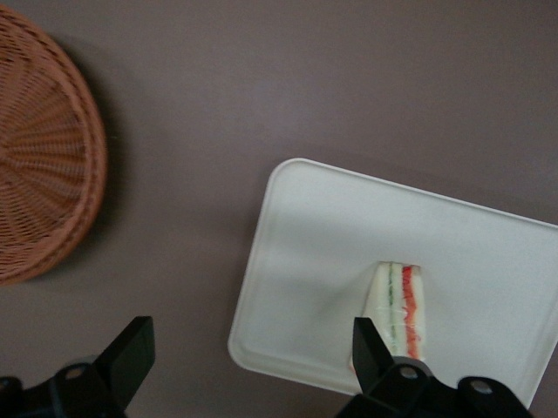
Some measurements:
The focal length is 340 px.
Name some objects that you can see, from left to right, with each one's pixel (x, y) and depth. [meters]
brown wicker basket: [53, 152], 0.376 m
white tray: [490, 277], 0.393 m

